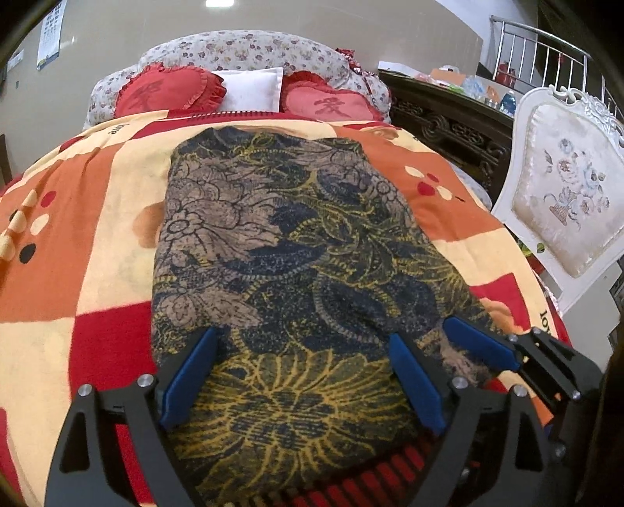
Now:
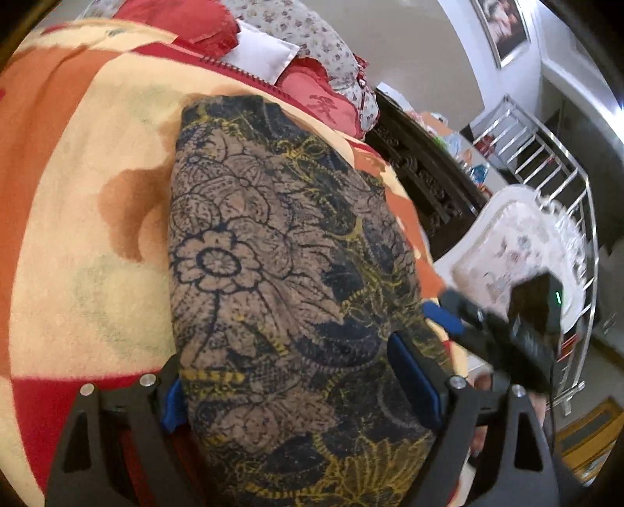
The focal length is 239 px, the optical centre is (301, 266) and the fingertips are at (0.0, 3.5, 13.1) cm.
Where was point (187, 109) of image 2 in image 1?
[172, 157]
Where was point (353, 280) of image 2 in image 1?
[298, 214]
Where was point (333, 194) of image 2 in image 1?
[284, 163]
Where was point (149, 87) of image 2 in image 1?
[147, 155]
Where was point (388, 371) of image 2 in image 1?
[321, 277]
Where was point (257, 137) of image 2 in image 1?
[212, 154]
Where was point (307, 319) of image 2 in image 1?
[246, 249]
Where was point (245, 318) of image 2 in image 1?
[184, 248]
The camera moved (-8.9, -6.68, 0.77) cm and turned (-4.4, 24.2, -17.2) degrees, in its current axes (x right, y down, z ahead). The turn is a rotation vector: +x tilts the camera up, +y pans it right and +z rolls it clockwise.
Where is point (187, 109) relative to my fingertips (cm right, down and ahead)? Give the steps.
Same point in image 1: (172, 157)
Lens distortion: too large to triangulate
Estimated depth ~ 12.4 cm
Right of the camera ~ -7.8 cm
Down from the camera ~ -10.8 cm
From the fingertips = (right, down, depth) - fingertips = (-7.8, -10.8, 12.4) - (0.0, 3.5, 13.1) = (-7.8, -14.3, -0.7) cm
Would closing now pinch that exact spot? no
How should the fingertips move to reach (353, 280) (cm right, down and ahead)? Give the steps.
Same point in image 1: (298, 214)
Lens distortion: small
Corrected for the turn = (298, 214) rotated by (4.4, -24.2, 17.2) degrees = (212, 174)
Disparity in x = 212 - 353 = -141 px
Pixels from centre = 212 - 301 = -89 px
Depth = (focal length * move right - pixels from centre * move ahead) / disparity = (239 * (-8.9) - (-89) * 0.77) / (-141) = (-2127.1 - (-68.53)) / (-141) = -2058.57 / (-141) = 14.6 cm
Right of the camera = (x - centre x) * depth / focal length = (353 - 301) * 14.6 / 239 = 3.2 cm
Down from the camera = (y - centre y) * depth / focal length = (280 - 266) * 14.6 / 239 = 0.9 cm
From the fingertips = (right, down, depth) - fingertips = (3.2, 0.9, 14.6) - (0.0, 3.5, 13.1) = (3.2, -2.6, 1.5) cm
Would closing now pinch that exact spot? no
